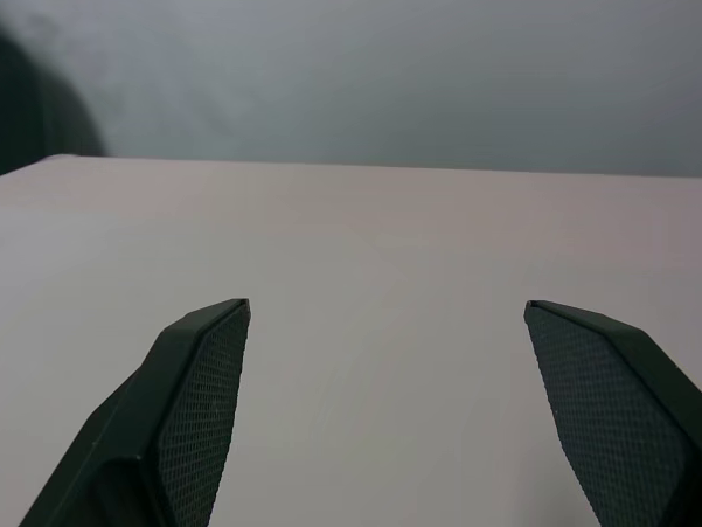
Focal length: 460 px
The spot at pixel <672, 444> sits 6.2 cm from the camera.
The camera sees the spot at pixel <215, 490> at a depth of 7.7 cm.
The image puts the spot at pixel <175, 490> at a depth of 6.1 cm.
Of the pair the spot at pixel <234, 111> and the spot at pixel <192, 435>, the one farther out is the spot at pixel <234, 111>.
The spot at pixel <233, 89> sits 78.6 cm from the camera.
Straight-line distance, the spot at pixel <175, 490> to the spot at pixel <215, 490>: 1.7 cm.
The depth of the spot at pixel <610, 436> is 7.4 cm.
